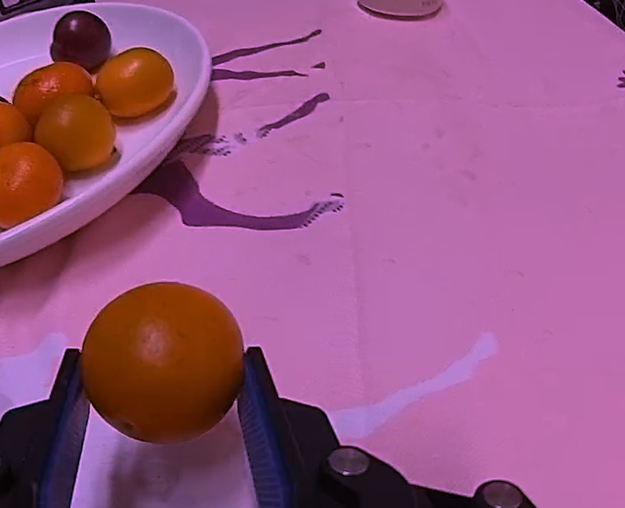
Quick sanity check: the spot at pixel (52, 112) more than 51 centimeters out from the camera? no
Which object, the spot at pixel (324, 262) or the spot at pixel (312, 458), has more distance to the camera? the spot at pixel (324, 262)
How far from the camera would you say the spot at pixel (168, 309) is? 10.6 centimeters
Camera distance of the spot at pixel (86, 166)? 21.6 centimeters
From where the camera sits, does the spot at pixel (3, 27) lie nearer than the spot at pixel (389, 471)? no
